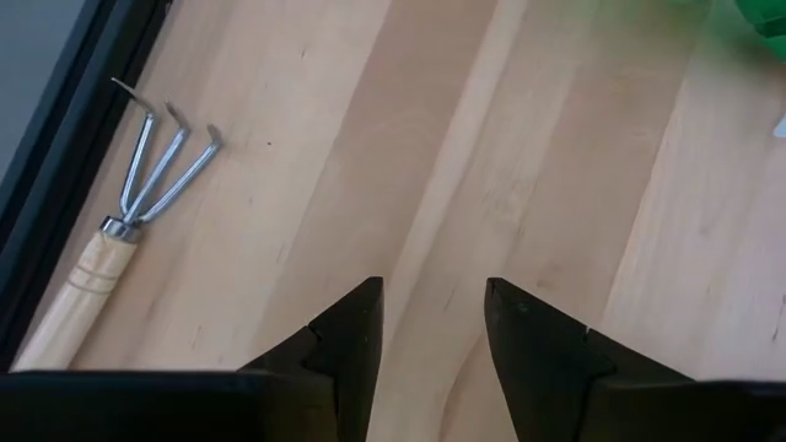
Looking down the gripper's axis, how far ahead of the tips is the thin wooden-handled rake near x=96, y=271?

~0.054 metres

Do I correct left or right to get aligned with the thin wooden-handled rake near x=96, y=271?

left

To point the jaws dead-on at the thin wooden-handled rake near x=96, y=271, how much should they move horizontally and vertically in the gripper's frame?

left by 0.138 metres and down by 0.021 metres

